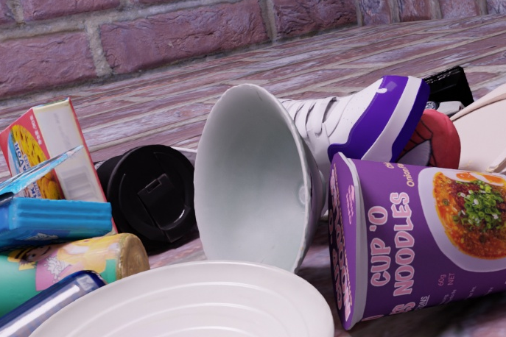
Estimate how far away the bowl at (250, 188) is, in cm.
53.2
